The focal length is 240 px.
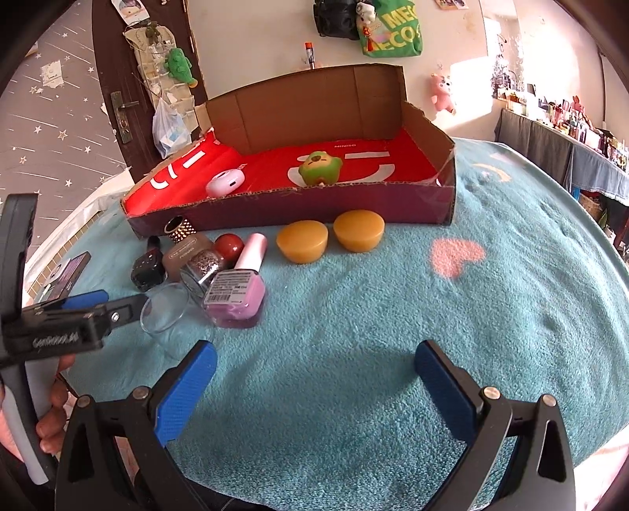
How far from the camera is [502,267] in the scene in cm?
13.8

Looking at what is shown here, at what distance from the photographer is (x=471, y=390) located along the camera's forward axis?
0.06 m

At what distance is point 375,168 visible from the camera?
0.28m

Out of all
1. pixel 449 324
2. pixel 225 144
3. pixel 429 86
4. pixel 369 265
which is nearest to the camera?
pixel 449 324

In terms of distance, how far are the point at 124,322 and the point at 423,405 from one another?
18.8 centimetres

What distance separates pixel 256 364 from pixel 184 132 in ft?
3.98

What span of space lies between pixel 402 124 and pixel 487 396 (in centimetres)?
40.3

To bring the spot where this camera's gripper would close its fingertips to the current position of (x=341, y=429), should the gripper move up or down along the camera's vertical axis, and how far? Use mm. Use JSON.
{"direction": "down", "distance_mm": 35}

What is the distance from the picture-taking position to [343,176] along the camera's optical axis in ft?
0.89

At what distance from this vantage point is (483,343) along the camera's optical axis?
0.11 meters

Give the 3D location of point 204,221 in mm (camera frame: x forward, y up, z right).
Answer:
(221, 52, -112)

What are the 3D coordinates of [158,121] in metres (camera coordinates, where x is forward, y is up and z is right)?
(0.780, 0.710, -0.732)

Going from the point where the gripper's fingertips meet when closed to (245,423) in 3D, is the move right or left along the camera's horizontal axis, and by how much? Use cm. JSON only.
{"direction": "left", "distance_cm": 3.6}

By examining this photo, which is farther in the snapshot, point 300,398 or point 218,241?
point 218,241

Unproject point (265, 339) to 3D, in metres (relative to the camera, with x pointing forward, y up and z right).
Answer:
(0.136, -0.039, -0.029)

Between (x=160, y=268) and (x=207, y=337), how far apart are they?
98 mm

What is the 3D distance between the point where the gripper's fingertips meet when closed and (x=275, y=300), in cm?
4.2

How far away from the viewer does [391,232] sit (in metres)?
0.19

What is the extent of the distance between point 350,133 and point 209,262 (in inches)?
13.22

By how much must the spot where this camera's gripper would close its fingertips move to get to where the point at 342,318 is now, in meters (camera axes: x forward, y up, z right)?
(0.008, 0.010, 0.014)

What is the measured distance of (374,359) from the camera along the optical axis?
11.6 centimetres

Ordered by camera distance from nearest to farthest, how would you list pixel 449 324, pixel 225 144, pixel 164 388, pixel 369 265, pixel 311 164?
1. pixel 164 388
2. pixel 449 324
3. pixel 369 265
4. pixel 311 164
5. pixel 225 144

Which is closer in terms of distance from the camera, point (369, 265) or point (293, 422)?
point (293, 422)

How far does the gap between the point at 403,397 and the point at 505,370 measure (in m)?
0.06

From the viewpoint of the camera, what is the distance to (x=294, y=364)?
12.1cm

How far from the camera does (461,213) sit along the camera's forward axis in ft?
0.62
